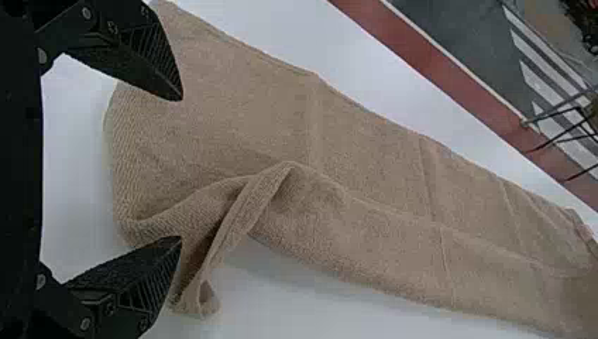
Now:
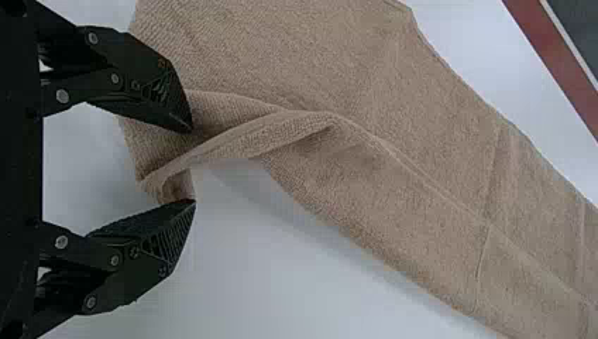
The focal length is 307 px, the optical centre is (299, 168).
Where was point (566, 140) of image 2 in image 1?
[467, 137]
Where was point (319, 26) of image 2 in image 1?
[247, 104]
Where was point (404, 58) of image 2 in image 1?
[323, 110]
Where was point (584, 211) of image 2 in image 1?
[503, 187]
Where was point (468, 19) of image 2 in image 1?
[362, 65]
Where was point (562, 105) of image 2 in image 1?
[453, 111]
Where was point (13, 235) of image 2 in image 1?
on the gripper
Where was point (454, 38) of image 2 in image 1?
[357, 83]
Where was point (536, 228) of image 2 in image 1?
[471, 214]
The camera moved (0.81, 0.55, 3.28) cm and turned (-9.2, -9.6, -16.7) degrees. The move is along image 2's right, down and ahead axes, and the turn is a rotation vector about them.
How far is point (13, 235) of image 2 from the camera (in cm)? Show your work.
Same point in image 1: it moves with the camera, so can't triangulate
Depth ≈ 8.8 cm
